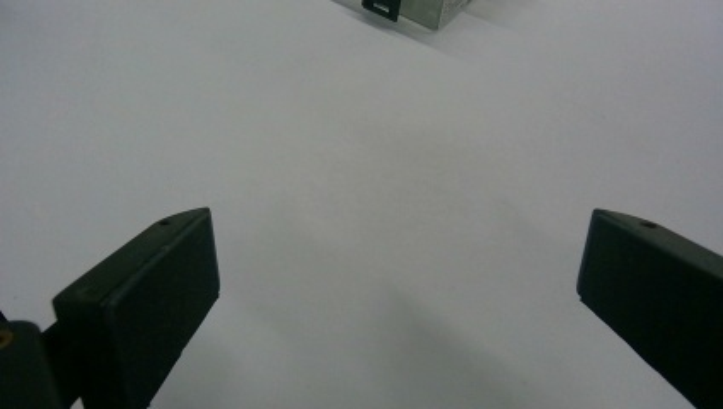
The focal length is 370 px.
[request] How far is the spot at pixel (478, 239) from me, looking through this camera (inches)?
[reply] Approximately 7 in.
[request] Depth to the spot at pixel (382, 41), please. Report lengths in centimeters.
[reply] Maybe 23 cm.
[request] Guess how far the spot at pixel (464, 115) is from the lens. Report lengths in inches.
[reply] It's about 8 in away.
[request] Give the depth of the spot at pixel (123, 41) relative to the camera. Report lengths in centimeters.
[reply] 24 cm, roughly.
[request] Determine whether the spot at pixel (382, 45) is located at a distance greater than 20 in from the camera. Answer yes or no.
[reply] No.
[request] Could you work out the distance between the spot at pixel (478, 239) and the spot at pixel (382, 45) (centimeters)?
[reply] Somewhere around 14 cm.
